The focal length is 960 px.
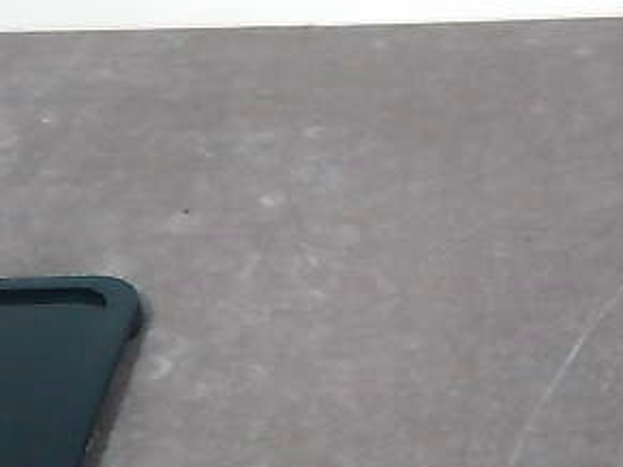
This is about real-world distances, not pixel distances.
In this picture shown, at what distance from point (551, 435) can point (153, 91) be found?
38.1 centimetres

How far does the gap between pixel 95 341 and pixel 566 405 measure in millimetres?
172

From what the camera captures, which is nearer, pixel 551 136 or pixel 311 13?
pixel 551 136

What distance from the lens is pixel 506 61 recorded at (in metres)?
0.63

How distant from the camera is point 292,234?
0.44 meters

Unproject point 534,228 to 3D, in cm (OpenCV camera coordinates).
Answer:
(10.0, -0.3, 43.3)

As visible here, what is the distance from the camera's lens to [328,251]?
1.391 ft

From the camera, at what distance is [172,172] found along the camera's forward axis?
0.51 m

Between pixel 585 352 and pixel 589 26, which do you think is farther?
pixel 589 26

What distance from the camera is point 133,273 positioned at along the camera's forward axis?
41.5 centimetres

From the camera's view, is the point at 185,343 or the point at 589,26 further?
the point at 589,26

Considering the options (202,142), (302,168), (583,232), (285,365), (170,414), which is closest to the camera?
(170,414)

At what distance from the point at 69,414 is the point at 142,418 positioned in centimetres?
2.4

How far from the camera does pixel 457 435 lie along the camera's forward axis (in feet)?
1.02

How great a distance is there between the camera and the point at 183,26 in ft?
2.34

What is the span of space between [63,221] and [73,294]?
0.261 ft

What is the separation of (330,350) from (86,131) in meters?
0.26

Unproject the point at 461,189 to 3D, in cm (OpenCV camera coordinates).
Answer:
(7.3, -2.1, 47.2)

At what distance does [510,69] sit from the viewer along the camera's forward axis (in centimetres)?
61.9

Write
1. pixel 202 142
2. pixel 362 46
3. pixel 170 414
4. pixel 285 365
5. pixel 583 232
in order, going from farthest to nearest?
pixel 362 46 > pixel 202 142 > pixel 583 232 > pixel 285 365 > pixel 170 414

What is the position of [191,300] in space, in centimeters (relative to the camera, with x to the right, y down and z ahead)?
(-4.9, 2.7, 39.3)

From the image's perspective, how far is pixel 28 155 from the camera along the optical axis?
53.0cm

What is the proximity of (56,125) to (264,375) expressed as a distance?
0.28 meters
